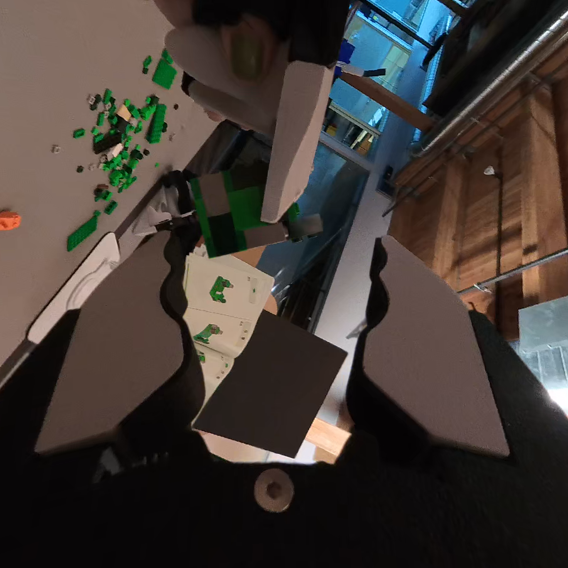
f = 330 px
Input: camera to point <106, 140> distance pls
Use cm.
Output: 42.5 cm
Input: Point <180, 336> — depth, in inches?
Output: 3.1 in
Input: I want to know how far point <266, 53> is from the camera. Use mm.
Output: 104 mm
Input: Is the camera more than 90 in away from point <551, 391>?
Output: No
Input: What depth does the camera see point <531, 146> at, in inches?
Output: 135.5 in
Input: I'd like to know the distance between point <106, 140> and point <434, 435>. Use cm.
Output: 49.8 cm
